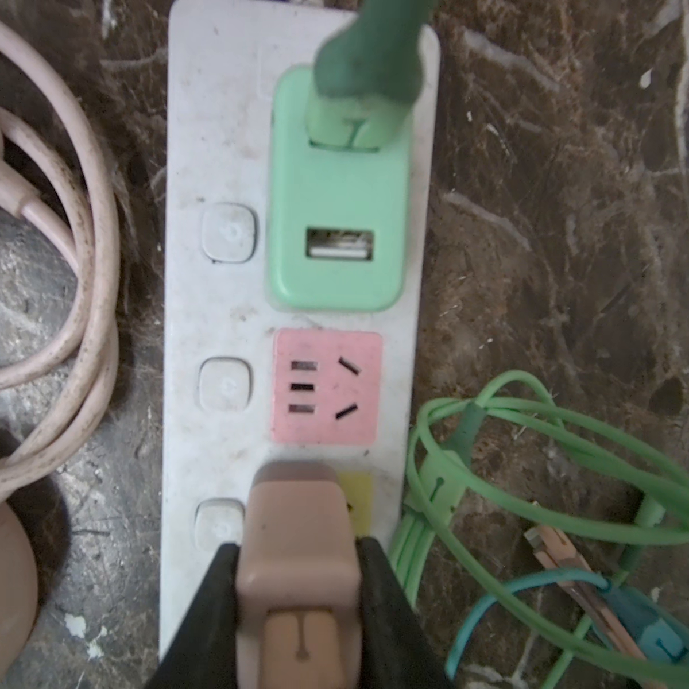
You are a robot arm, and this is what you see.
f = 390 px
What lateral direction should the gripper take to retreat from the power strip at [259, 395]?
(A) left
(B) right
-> B
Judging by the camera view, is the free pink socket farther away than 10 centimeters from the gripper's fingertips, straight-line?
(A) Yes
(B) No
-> B
